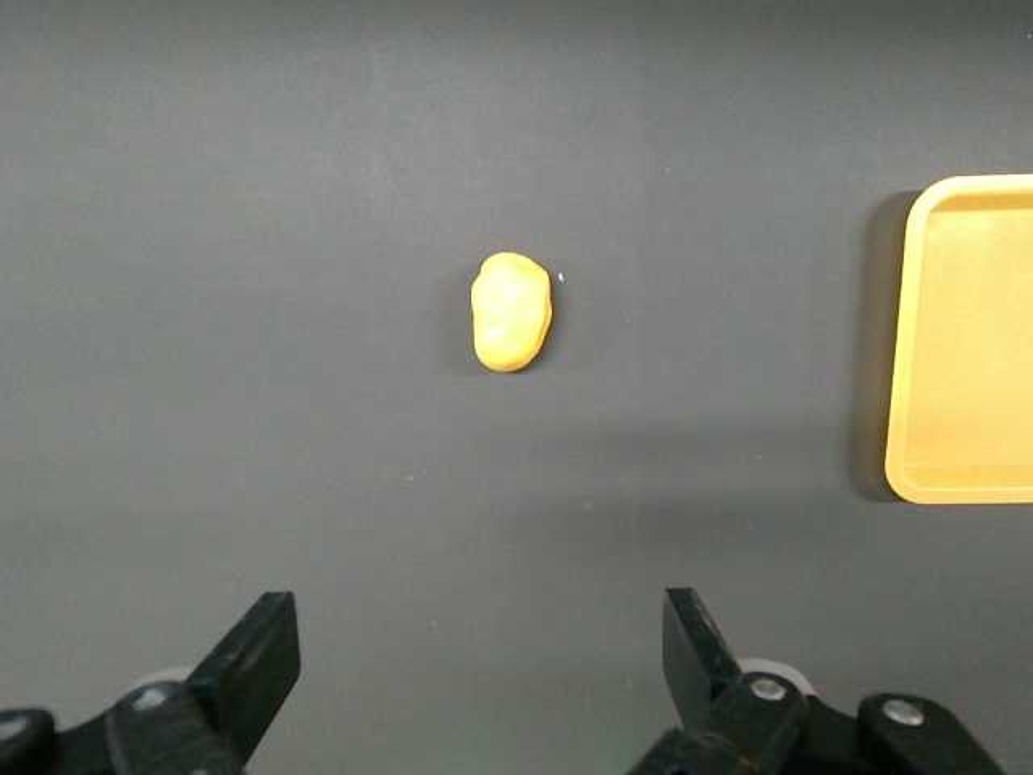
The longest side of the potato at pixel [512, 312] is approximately 9.2cm.
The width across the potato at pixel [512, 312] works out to 6.2cm.
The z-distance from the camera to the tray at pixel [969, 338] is 51.6cm.
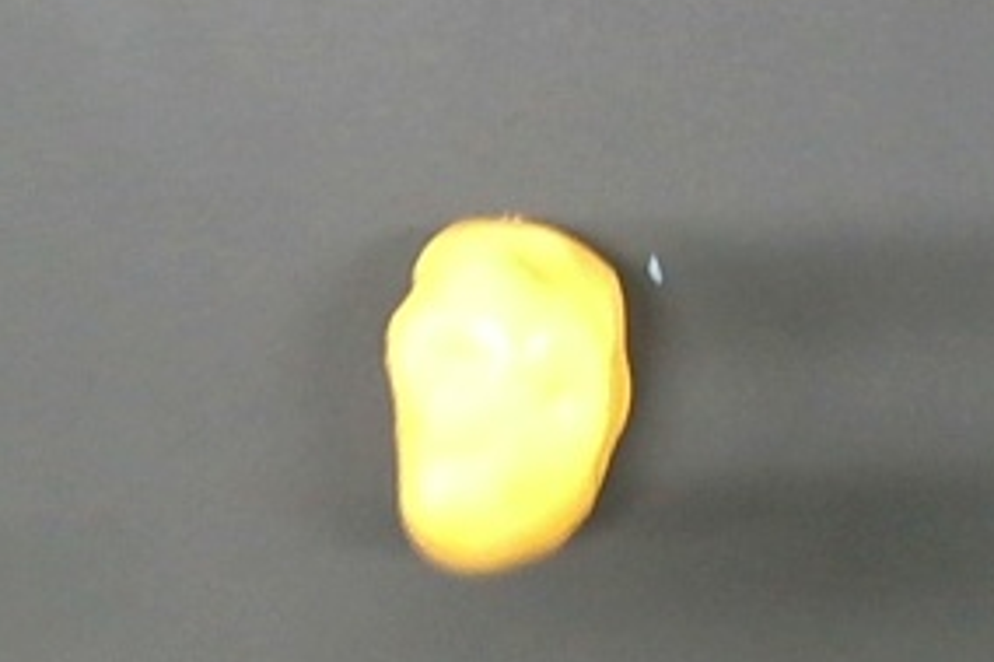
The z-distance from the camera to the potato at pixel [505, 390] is 33.4cm.
